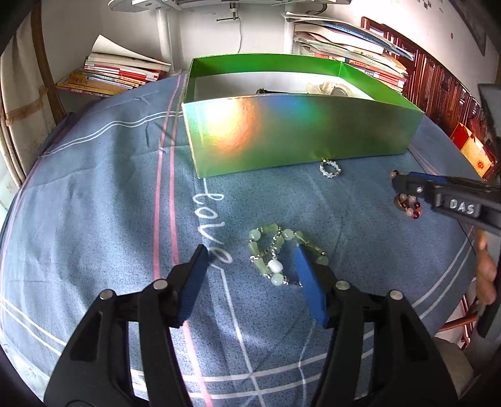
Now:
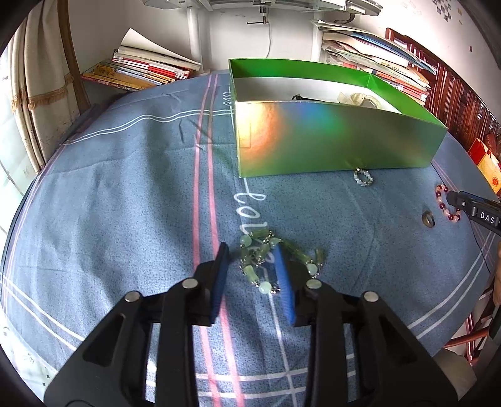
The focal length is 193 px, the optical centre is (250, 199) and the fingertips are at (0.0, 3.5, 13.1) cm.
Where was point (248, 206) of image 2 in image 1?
[206, 207]
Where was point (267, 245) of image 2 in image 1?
[224, 245]
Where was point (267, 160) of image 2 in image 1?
[224, 158]
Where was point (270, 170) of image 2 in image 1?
[229, 168]
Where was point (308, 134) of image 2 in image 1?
[270, 128]
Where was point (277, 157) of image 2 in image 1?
[236, 154]
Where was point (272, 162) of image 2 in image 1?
[230, 160]
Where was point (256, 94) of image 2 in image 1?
[218, 91]
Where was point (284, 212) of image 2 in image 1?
[243, 211]
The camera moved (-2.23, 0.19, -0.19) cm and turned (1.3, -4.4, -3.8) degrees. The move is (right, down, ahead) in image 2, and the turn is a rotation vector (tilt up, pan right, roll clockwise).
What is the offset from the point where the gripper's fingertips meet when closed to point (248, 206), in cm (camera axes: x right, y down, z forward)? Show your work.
Same point in image 1: (206, 207)
Lens distortion: small
Without the rotation = (206, 207) rotated by (-1.3, 4.4, 3.8) degrees = (221, 209)
Shift in x = 221 - 248 = -27 px
Pixels from centre = 221 - 250 = -29 px
Depth = (focal length * move right - pixels from centre * move ahead) / shift = (193 * (-2.23) - (-29) * (-0.19)) / (-27) = (-430.39 - 5.51) / (-27) = -435.9 / (-27) = 16.1 cm
Right of the camera = (x - centre x) * depth / focal length = (248 - 250) * 16.1 / 193 = -0.2 cm
Down from the camera = (y - centre y) * depth / focal length = (206 - 199) * 16.1 / 193 = 0.6 cm
From the fingertips = (right, down, depth) - fingertips = (-0.2, 0.6, 16.1) - (0.0, 3.5, 13.1) = (-0.2, -2.9, 3.0) cm
If I closed now, would that point be between the fingertips? no
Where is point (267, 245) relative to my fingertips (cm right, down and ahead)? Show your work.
Same point in image 1: (224, 245)
Lens distortion: small
Without the rotation = (224, 245) rotated by (-1.3, 4.4, 3.8) degrees = (236, 248)
Shift in x = 236 - 267 = -31 px
Pixels from centre = 236 - 250 = -14 px
Depth = (focal length * move right - pixels from centre * move ahead) / shift = (193 * (-2.23) - (-14) * (-0.19)) / (-31) = (-430.39 - 2.66) / (-31) = -433.05 / (-31) = 14.0 cm
Right of the camera = (x - centre x) * depth / focal length = (267 - 250) * 14.0 / 193 = 1.2 cm
Down from the camera = (y - centre y) * depth / focal length = (245 - 199) * 14.0 / 193 = 3.3 cm
From the fingertips = (right, down, depth) - fingertips = (1.2, 3.3, 14.0) - (0.0, 3.5, 13.1) = (1.2, -0.2, 0.9) cm
If I closed now, would that point be between the fingertips? maybe
